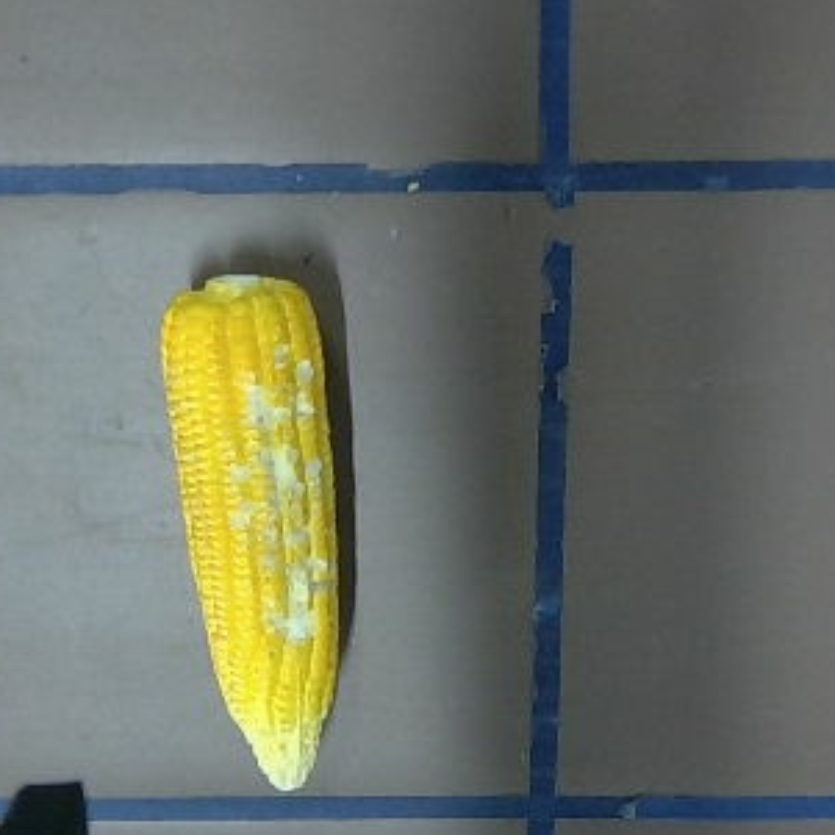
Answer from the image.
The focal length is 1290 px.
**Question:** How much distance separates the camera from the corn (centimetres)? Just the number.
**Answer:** 39.6

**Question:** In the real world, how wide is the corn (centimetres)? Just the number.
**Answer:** 4.7

